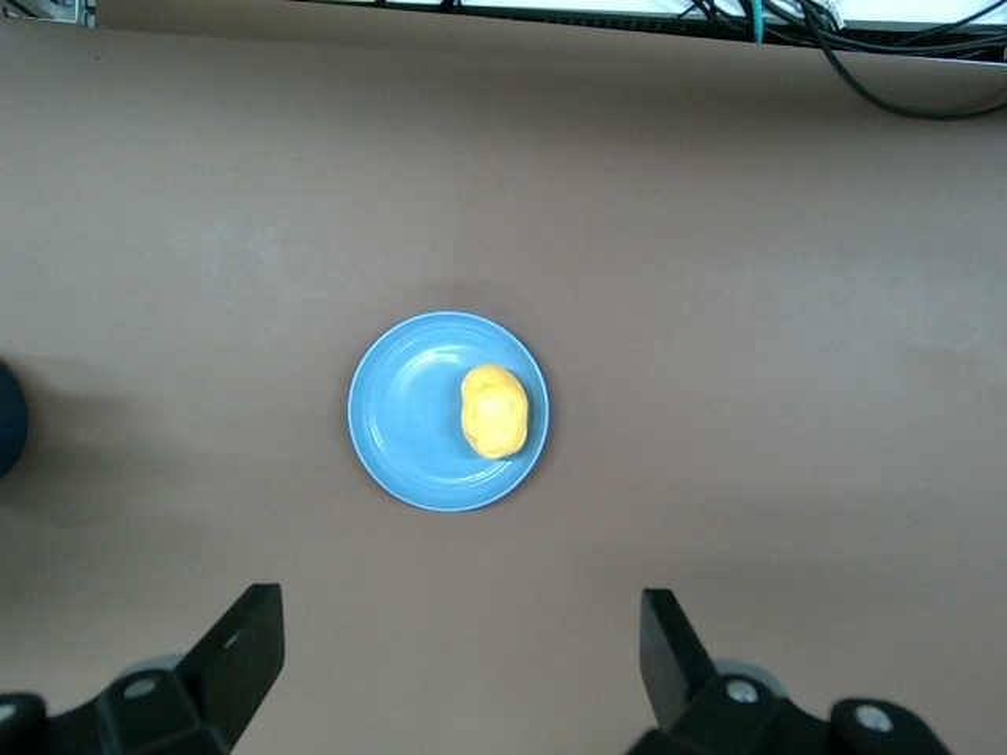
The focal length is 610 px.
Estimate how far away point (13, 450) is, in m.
0.61
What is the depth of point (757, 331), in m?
0.62
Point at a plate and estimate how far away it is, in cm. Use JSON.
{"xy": [403, 405], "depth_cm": 61.7}
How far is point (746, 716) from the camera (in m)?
0.10
